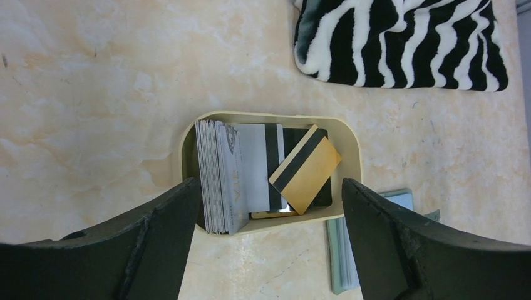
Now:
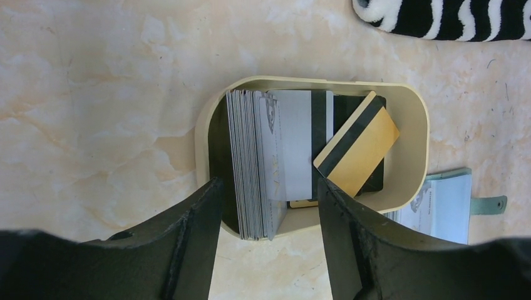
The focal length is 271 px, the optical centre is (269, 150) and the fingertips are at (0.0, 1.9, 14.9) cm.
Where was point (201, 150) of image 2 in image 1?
[177, 165]
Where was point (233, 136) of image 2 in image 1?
[200, 154]
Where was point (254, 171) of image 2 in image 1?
[217, 179]
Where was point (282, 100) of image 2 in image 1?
[241, 132]
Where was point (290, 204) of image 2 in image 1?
[251, 215]
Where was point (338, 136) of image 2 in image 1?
[288, 159]
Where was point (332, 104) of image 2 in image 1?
[282, 134]
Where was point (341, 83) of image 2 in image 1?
[285, 116]
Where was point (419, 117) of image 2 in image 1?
[353, 144]
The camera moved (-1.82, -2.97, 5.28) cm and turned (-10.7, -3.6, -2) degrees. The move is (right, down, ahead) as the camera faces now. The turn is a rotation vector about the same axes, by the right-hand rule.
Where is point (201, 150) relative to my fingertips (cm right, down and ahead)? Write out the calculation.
Same point in image 1: (177, 165)
Lens distortion: small
With the camera's turn undone = (177, 165) rotated by (10.7, 3.6, 2) degrees = (195, 111)
Parallax in y = 111 − 150 = -39 px
Pixels from centre = 111 − 150 = -39 px
Depth = (focal length × move down − pixels from centre × move ahead) ÷ parallax = (271 × (-2.97) − (-39) × 5.28) ÷ (-39) = (-804.87 − (-205.92)) ÷ (-39) = -598.95 ÷ (-39) = 15.4 cm
Right of the camera = (x − centre x) × depth ÷ focal length = (201 − 269) × 15.4 ÷ 271 = -3.9 cm
Down from the camera = (y − centre y) × depth ÷ focal length = (150 − 150) × 15.4 ÷ 271 = 0.0 cm
Offset = (right, down, depth) − fingertips = (-3.9, 0.0, 15.4) − (0.0, 1.9, 14.9) = (-3.9, -1.9, 0.5) cm
Would the fingertips close on that exact spot? no
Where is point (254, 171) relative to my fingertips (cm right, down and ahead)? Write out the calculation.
Same point in image 1: (217, 179)
Lens distortion: small
With the camera's turn undone = (217, 179) rotated by (10.7, 3.6, 2) degrees = (235, 127)
Parallax in y = 127 − 171 = -44 px
Pixels from centre = 127 − 150 = -23 px
Depth = (focal length × move down − pixels from centre × move ahead) ÷ parallax = (271 × (-2.97) − (-23) × 5.28) ÷ (-44) = (-804.87 − (-121.44)) ÷ (-44) = -683.43 ÷ (-44) = 15.5 cm
Right of the camera = (x − centre x) × depth ÷ focal length = (254 − 269) × 15.5 ÷ 271 = -0.9 cm
Down from the camera = (y − centre y) × depth ÷ focal length = (171 − 150) × 15.5 ÷ 271 = 1.2 cm
Offset = (right, down, depth) − fingertips = (-0.9, 1.2, 15.5) − (0.0, 1.9, 14.9) = (-0.9, -0.7, 0.6) cm
Would the fingertips close on that exact spot? maybe
